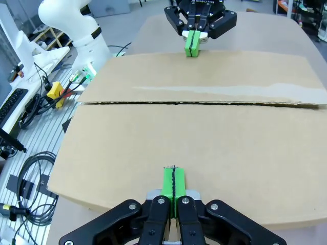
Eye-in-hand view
[request] delta depth the surface at (x=194, y=100) vs the surface at (x=84, y=231) in cm? Digits only.
[reply] 12.4
[request] Camera-to-pale tape strip near (x=230, y=91) range in cm? Digits only.
[reply] 20.3
[request] Estimate the distance between the camera and the surface at (x=191, y=46). Report lengths in cm. Digits only.
[reply] 25.3
